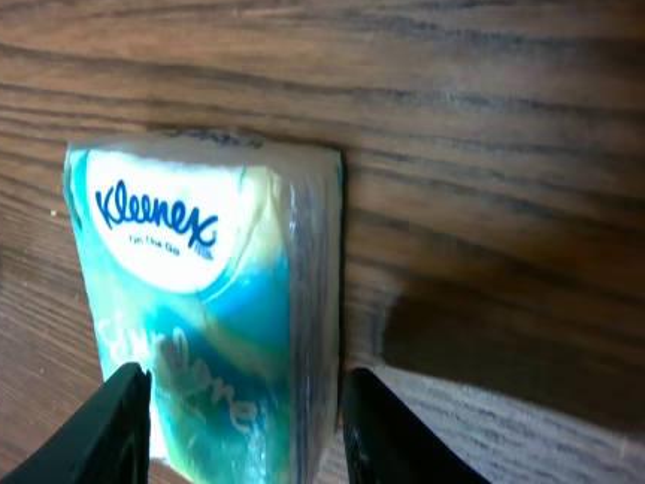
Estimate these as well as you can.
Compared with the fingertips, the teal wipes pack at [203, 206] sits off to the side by 0.4 inches left.
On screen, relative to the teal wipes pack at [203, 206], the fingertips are lower.
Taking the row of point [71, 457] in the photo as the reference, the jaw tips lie above it.
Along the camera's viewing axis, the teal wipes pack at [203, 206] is 3.2 inches out.
